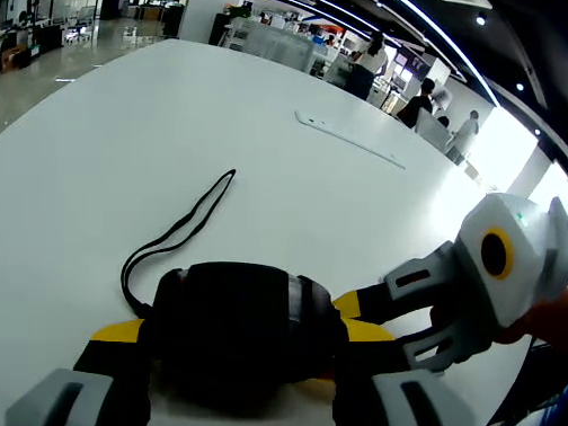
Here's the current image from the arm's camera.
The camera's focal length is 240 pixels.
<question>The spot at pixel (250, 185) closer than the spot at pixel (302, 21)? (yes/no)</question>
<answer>yes</answer>
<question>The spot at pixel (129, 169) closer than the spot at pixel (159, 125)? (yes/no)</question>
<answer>yes</answer>
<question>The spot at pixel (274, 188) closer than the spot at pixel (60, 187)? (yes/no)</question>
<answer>no</answer>
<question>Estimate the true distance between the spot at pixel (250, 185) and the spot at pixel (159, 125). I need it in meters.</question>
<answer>about 0.145 m</answer>
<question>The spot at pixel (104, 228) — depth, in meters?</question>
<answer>about 0.145 m</answer>
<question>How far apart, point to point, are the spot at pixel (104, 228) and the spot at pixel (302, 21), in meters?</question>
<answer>about 6.782 m</answer>
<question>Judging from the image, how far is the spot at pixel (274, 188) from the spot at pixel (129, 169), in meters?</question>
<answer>about 0.153 m</answer>
